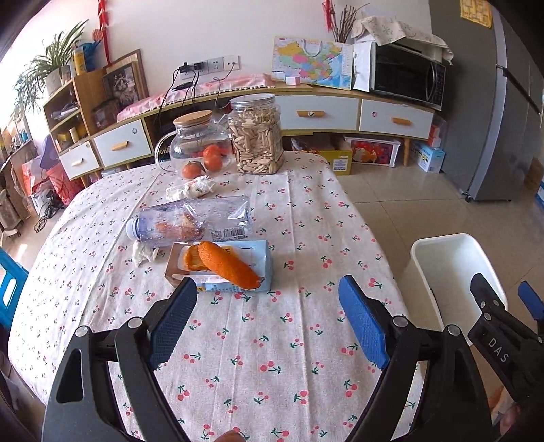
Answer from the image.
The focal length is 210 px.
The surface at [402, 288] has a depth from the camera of 13.3 in.
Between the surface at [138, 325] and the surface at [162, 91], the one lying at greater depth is the surface at [162, 91].
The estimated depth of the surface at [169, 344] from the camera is 2.8 in.
